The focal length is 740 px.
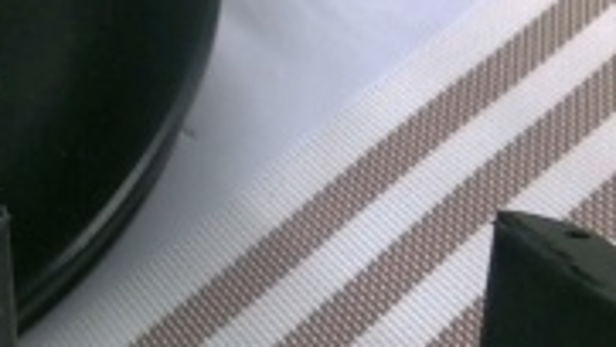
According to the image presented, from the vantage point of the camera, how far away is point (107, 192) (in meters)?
0.154

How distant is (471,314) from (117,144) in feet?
0.295

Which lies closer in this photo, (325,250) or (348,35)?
(325,250)

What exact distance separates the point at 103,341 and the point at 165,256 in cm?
2.6

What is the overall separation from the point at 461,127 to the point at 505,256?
0.361 ft

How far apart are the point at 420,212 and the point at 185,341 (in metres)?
0.066

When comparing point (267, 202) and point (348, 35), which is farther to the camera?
point (348, 35)

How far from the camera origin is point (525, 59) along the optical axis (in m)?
0.217

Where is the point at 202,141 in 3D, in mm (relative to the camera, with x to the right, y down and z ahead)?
(-29, -9, 202)

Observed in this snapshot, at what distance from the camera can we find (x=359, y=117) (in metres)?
0.206

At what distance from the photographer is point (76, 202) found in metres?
0.158

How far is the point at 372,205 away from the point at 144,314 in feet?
0.207

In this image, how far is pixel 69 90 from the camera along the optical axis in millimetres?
185

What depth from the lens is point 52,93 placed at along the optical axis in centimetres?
18.6

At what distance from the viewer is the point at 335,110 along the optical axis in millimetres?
208

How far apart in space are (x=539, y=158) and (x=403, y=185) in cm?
3.5

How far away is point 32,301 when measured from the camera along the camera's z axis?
13.8 cm

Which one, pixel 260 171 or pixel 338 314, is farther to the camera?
pixel 260 171

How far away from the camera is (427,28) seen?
0.223m

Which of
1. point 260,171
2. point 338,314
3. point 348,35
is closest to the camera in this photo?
point 338,314

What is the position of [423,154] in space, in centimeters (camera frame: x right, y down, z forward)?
(2.9, -0.5, 20.0)

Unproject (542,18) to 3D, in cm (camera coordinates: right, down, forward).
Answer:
(6.5, -4.3, 22.5)

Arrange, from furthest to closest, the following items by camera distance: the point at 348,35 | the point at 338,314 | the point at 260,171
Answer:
the point at 348,35 > the point at 260,171 > the point at 338,314
